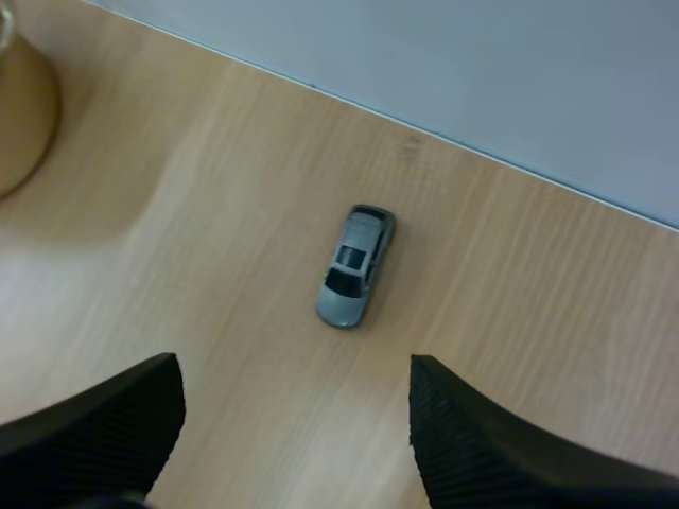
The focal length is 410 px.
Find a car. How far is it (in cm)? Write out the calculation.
Location: (368, 227)
Edge pixels: (333, 326), (376, 207)
Span in the image = √((376 - 333)² + (326 - 207)²) = 127 px
Physical span ≈ 6.5 cm
Distance from the camera = focal length · physical span / span in the image = 410 · 6.5 / 127 = 21.0 cm
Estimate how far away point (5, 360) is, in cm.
26.1
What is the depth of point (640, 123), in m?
0.149
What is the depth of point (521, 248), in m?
0.212
